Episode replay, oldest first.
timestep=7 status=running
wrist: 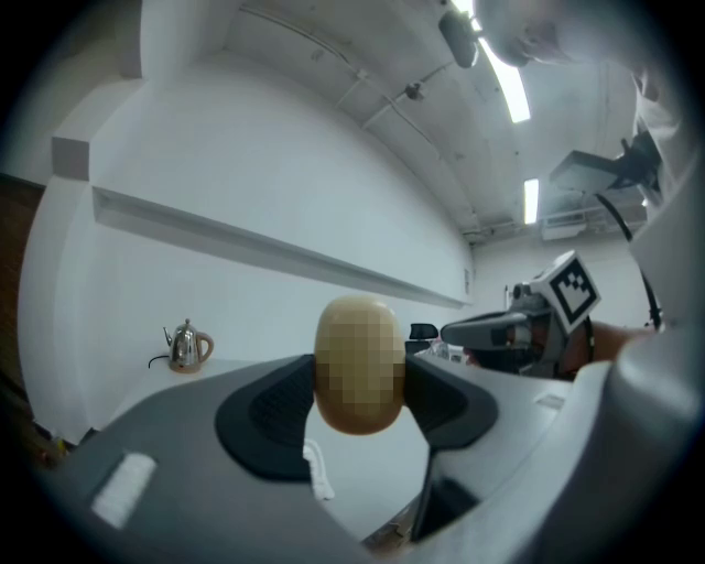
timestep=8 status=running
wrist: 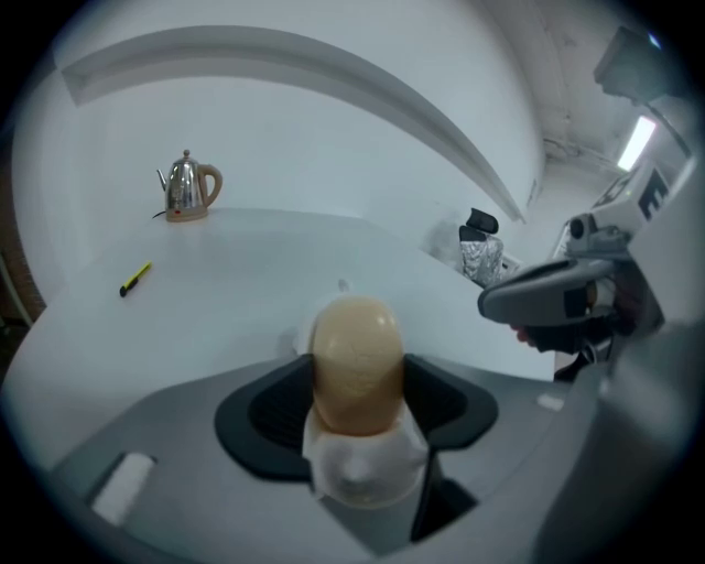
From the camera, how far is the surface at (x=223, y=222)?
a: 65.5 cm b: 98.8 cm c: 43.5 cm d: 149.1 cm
c
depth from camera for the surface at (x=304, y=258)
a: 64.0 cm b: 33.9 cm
b
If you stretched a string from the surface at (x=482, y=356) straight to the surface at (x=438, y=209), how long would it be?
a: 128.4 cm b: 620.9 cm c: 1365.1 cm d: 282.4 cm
a
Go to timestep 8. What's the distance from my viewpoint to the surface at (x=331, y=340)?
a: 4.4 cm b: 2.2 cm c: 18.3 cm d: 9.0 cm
d
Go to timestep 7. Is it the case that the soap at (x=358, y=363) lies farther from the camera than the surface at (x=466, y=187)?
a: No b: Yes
a
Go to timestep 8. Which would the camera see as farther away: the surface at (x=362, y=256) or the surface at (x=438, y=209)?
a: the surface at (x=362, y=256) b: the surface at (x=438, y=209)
b
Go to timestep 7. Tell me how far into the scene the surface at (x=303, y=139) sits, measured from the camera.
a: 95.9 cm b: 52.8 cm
a
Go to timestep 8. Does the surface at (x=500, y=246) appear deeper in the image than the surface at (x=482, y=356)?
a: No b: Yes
b
